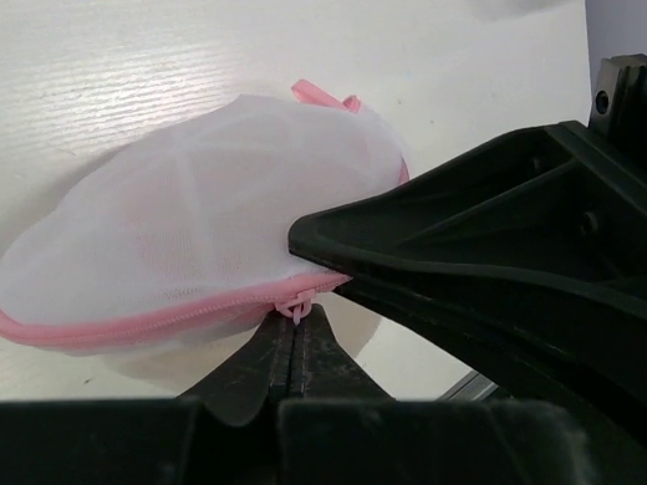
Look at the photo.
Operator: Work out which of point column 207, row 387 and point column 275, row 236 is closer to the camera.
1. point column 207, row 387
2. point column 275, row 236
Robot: 1
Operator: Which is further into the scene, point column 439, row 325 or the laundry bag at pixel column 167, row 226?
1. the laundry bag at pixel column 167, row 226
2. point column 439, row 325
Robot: 1
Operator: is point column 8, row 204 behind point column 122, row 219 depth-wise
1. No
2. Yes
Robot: 2
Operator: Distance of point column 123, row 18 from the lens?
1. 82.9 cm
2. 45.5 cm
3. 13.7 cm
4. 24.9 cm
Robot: 4
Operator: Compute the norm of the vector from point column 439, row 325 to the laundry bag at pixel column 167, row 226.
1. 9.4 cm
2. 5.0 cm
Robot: 1
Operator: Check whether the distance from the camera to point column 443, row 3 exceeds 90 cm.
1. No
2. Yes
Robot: 1
